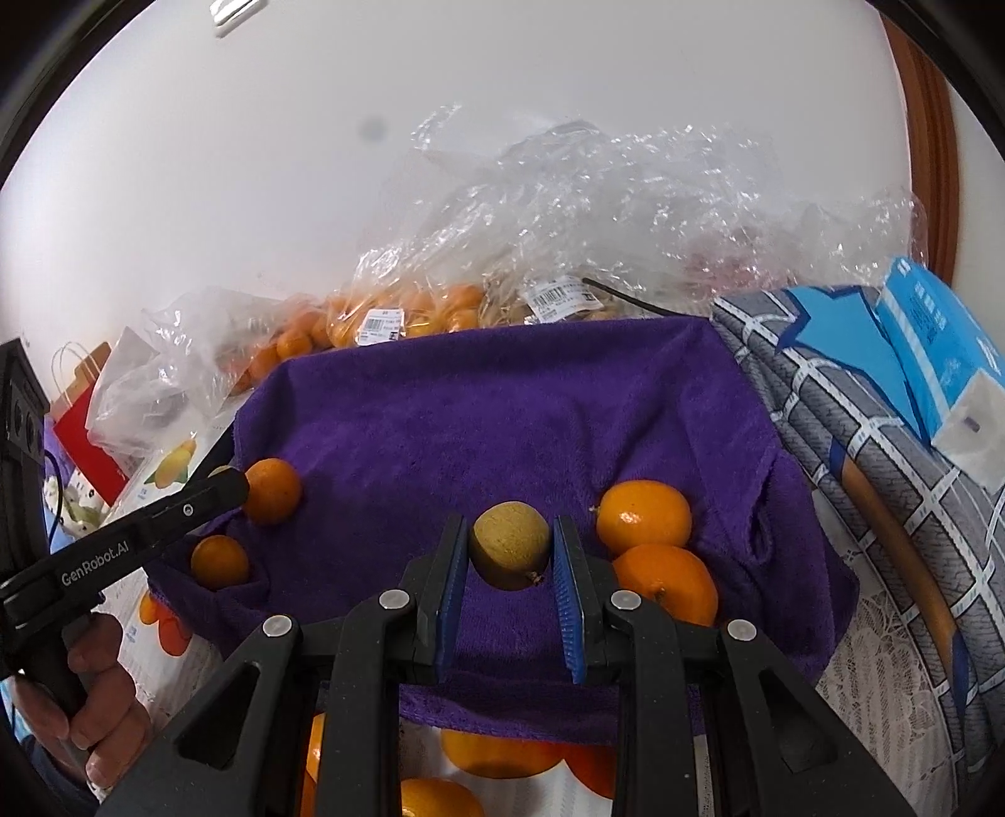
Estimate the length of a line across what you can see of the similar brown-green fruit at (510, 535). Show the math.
Actual size ≈ 2.7 cm
Edge pixels: (510, 501), (510, 591)
Size in the image = 591 − 501 = 90 px
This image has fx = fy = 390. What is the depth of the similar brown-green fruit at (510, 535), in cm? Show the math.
Distance = focal length × actual size ÷ size in the image = 390 × 2.7 ÷ 90 = 11.7 cm
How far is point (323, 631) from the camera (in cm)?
6.8
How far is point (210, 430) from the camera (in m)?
0.307
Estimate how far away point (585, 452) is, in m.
0.191
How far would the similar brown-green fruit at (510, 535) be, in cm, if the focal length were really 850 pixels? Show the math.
Distance = focal length × actual size ÷ size in the image = 850 × 2.7 ÷ 90 = 25.5 cm
